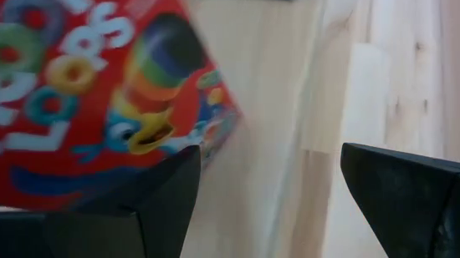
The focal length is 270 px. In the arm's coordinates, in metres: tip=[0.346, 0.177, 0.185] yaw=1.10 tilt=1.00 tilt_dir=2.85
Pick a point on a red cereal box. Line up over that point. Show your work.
Red cereal box: at (102, 94)
Spot straight below the gripper: (281, 183)
Gap right in the image: about -0.036 m
Gap up in the image: about -0.002 m
Image right, in the arm's axes = (cos(yaw), sin(yaw)) = (cos(1.10), sin(1.10)) = (0.454, 0.891)
Image up, in the arm's axes = (-sin(yaw), cos(yaw)) = (-0.891, 0.454)
Move = gap right * image right + gap up * image up = -0.036 * (0.454, 0.891) + (-0.002) * (-0.891, 0.454) = (-0.015, -0.033) m
Target = tip + move = (0.346, 0.177) + (-0.015, -0.033) = (0.331, 0.144) m
Length of the move = sqrt((-0.015)^2 + (-0.033)^2) = 0.036 m
Lined up already (within 0.02 m)? 0.036 >= 0.02, so no
